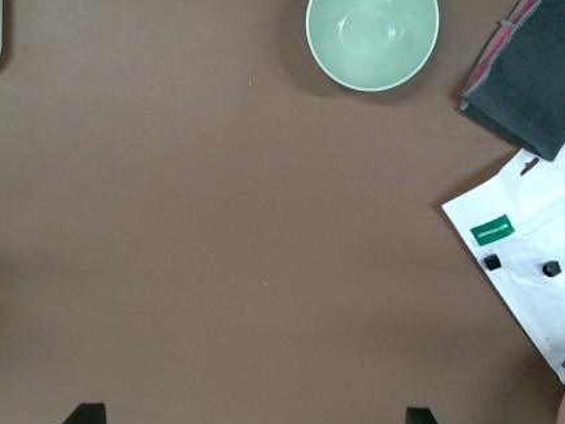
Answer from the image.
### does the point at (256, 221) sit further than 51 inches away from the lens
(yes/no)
No

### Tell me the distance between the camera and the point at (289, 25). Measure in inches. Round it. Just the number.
20

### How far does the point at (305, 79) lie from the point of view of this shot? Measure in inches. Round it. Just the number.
21

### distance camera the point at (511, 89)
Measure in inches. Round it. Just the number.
20

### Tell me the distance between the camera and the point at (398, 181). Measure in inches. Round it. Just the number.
21

